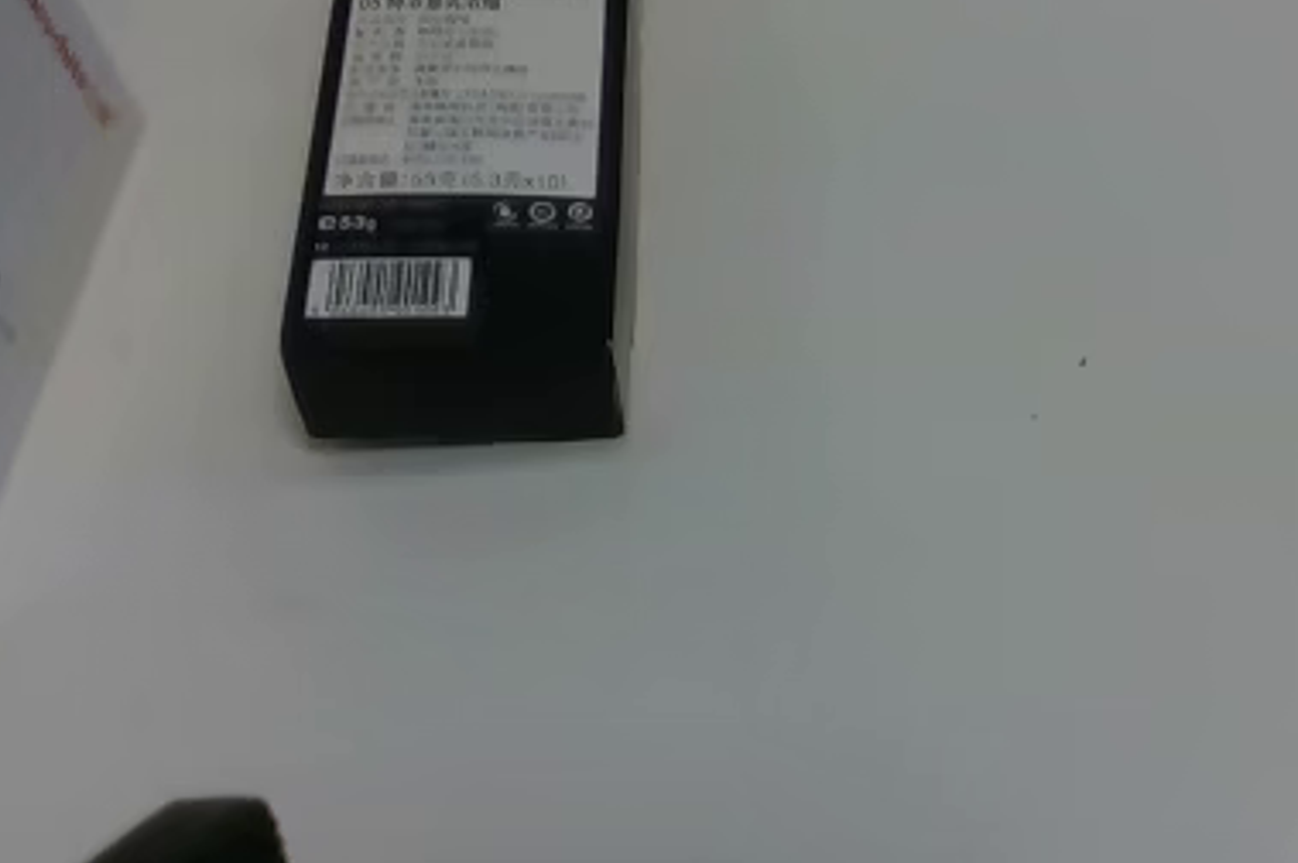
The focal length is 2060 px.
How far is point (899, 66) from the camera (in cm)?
52.2
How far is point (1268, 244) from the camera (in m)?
0.480
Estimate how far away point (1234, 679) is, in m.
0.413
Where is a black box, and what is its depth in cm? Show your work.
Location: (470, 152)
Edges: (313, 149), (628, 160)
Apparent span = sqrt((628 - 313)^2 + (160 - 149)^2) = 315 px
Actual span ≈ 6.8 cm
Distance from the camera = focal length * actual span / apparent span = 2060 * 6.8 / 315 = 44.5 cm
